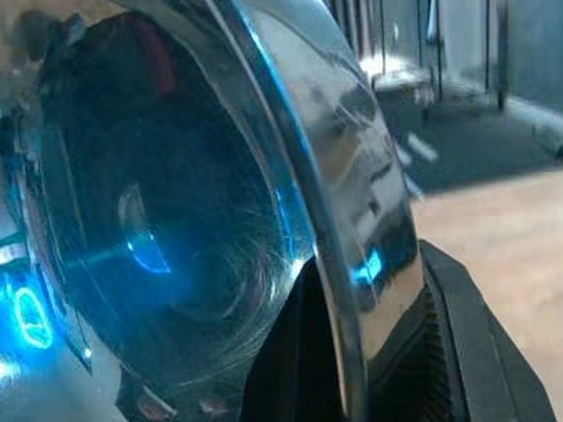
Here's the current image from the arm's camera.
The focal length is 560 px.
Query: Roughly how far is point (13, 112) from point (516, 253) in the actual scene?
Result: The distance is about 482 millimetres.
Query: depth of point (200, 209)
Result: Roughly 121 millimetres.
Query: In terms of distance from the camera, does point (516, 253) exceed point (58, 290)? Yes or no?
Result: Yes
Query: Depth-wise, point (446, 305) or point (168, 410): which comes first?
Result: Point (446, 305) is nearer the lens.
